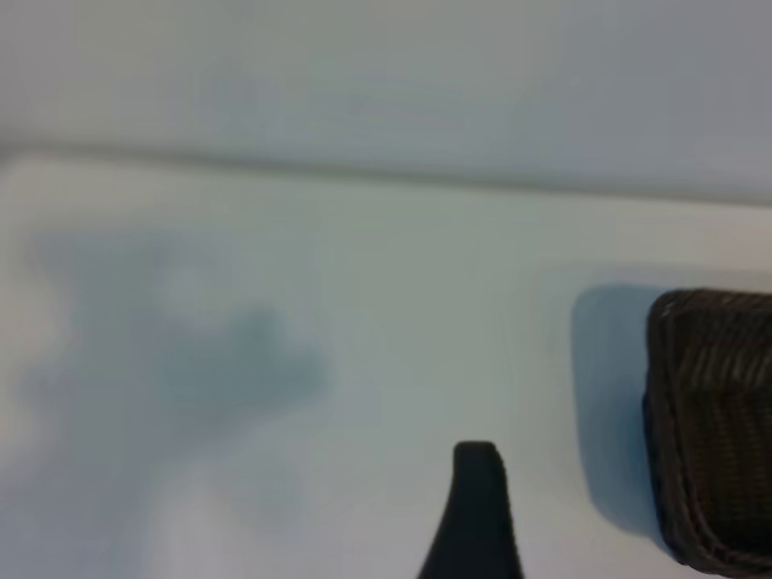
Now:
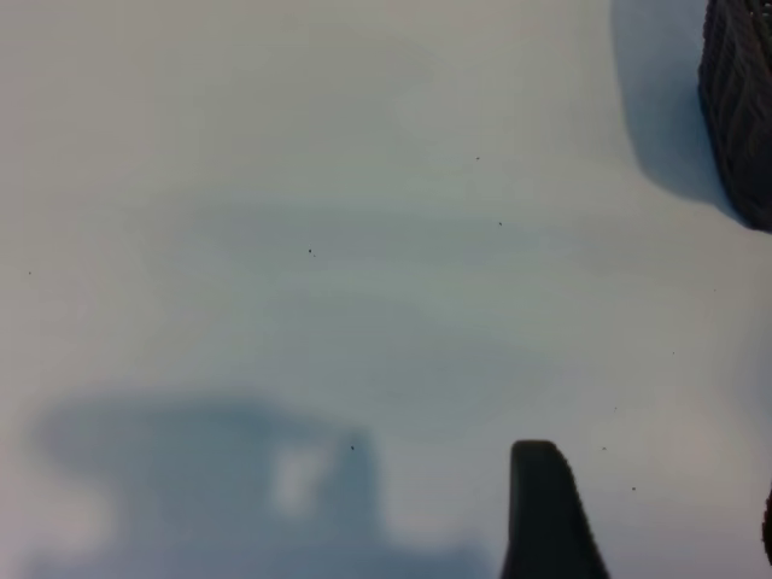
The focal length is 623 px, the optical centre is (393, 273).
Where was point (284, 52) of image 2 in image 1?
[294, 389]
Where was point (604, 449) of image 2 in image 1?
out of view
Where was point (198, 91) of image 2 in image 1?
[222, 437]
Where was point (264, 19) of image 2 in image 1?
[278, 351]
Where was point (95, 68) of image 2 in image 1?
[137, 413]
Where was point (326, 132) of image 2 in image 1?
[327, 480]
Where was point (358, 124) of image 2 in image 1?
[354, 471]
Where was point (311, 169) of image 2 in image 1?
[314, 522]
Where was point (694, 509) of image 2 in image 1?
out of view
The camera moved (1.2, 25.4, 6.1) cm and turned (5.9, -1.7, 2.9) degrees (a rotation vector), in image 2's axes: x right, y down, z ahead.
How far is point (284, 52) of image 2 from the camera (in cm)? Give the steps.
In image 1: (294, 389)
Lens distortion: small
With the camera's turn undone = (294, 389) rotated by (-5.9, 1.7, -2.9) degrees = (318, 461)
Shift in y = 461 − 52 = 409 px
Pixels from centre = 461 − 273 = 188 px
Depth = (focal length × move down − pixels from centre × move ahead) ÷ shift = (623 × 25.4 − 188 × 6.1) ÷ 409 = (15824.2 − 1146.8) ÷ 409 = 14677.4 ÷ 409 = 35.9 cm
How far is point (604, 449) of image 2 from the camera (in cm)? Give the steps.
In image 1: out of view, so can't triangulate
Estimated depth ≈ 26.0 cm
